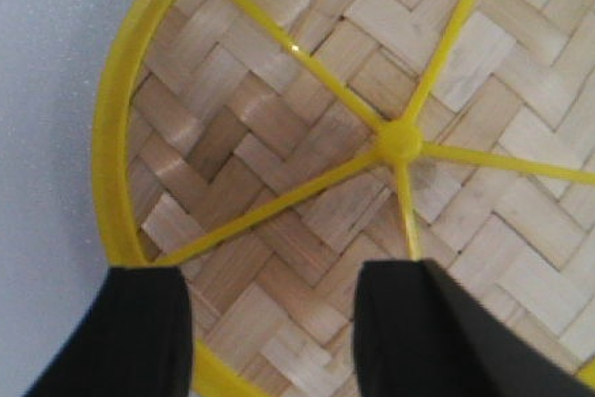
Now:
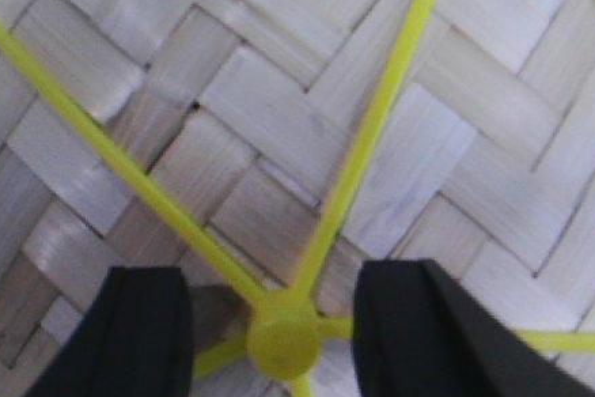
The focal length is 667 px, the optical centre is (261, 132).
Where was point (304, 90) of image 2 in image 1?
[409, 10]
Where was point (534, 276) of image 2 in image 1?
[553, 132]
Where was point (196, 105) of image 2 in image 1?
[342, 17]
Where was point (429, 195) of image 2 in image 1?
[487, 75]
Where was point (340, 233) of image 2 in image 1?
[431, 92]
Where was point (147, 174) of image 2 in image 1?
[310, 56]
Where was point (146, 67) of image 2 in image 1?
out of view
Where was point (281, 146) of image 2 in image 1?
[395, 42]
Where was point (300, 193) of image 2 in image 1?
[406, 69]
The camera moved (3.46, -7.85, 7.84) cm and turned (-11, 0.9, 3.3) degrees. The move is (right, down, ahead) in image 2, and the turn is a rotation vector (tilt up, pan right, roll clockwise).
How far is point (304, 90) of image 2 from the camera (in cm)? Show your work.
Same point in image 1: (409, 10)
Lens distortion: small
With the camera's turn undone = (409, 10) rotated by (11, -0.9, -3.3) degrees = (395, -137)
Disparity in y = -137 - 90 = -227 px
Pixels from centre = -137 - 132 = -269 px
Depth = (focal length * move down - pixels from centre * move ahead) / disparity = (667 * (-7.85) - (-269) * 7.84) / (-227) = (-5235.95 - (-2108.96)) / (-227) = -3126.99 / (-227) = 13.8 cm
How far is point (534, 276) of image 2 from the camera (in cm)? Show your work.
Same point in image 1: (553, 132)
Lens distortion: small
With the camera's turn undone = (553, 132) rotated by (11, -0.9, -3.3) degrees = (542, -14)
Disparity in y = -14 - 276 = -290 px
Pixels from centre = -14 - 132 = -146 px
Depth = (focal length * move down - pixels from centre * move ahead) / disparity = (667 * (-7.85) - (-146) * 7.84) / (-290) = (-5235.95 - (-1144.64)) / (-290) = -4091.31 / (-290) = 14.1 cm
